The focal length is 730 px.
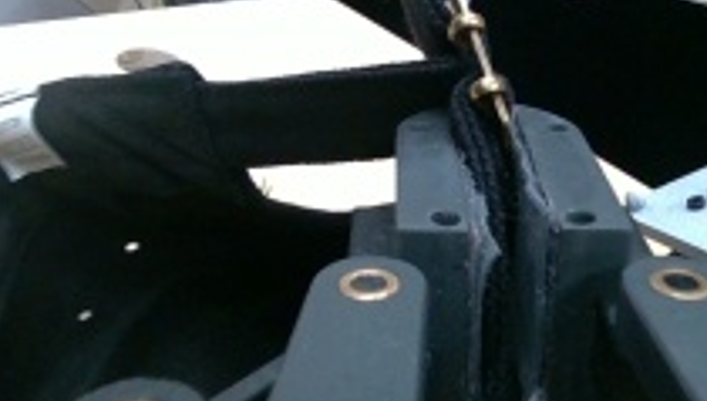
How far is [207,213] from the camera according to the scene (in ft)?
0.558

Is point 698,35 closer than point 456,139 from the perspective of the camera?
No

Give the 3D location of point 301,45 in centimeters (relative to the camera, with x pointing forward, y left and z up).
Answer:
(64.1, 4.5, 13.7)

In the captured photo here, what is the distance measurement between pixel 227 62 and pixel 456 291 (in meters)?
0.527

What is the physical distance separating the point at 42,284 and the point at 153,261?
25 mm

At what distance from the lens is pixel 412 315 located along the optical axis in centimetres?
6.8

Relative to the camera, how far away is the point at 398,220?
8.3 centimetres

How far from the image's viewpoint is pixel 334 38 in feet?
2.201

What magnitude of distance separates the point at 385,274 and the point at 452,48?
0.062 meters

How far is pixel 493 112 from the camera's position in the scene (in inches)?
4.27

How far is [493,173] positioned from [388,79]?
0.107 feet

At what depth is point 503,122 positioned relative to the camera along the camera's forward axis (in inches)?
4.18

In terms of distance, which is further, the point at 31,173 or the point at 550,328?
the point at 31,173

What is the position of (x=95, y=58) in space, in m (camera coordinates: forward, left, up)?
(0.545, 0.188, 0.105)

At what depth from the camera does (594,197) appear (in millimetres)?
86

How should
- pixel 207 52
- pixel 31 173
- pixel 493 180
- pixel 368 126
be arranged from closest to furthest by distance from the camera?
pixel 493 180, pixel 368 126, pixel 31 173, pixel 207 52

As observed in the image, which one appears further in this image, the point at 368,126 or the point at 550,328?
the point at 368,126

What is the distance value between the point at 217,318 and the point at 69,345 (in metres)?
0.034

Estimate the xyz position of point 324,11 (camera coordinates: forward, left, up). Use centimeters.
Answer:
(71.7, 2.8, 18.8)

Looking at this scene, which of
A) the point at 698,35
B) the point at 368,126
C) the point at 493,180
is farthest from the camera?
the point at 698,35

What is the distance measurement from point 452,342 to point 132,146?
8.5 centimetres

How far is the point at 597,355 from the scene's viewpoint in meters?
0.084

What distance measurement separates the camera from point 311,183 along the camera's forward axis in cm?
47.1
